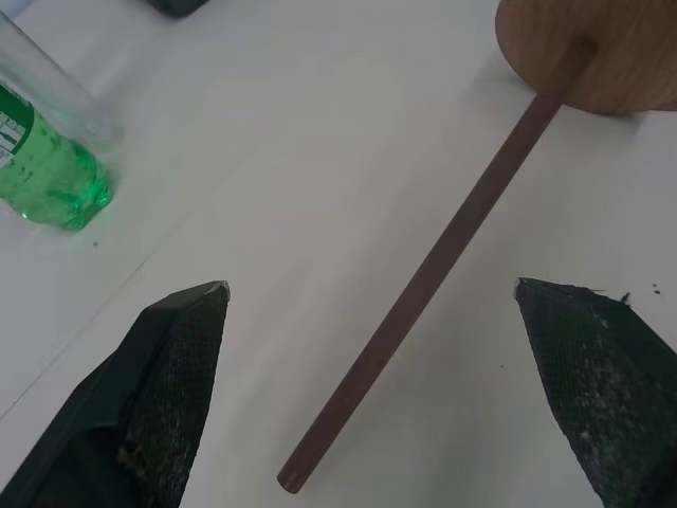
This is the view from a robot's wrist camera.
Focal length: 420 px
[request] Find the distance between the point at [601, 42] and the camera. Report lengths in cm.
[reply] Around 17.9 cm
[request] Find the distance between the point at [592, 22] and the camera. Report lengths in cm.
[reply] Around 17.2 cm
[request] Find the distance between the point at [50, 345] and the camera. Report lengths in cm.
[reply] Around 26.6 cm
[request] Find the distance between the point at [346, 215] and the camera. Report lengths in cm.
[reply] Around 24.6 cm
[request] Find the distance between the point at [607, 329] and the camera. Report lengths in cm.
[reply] Around 6.9 cm
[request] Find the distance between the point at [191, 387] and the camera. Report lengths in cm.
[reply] Around 7.8 cm
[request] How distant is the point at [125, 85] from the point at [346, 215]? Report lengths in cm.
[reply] Around 26.2 cm
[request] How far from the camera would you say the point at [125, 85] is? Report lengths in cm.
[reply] Around 36.8 cm
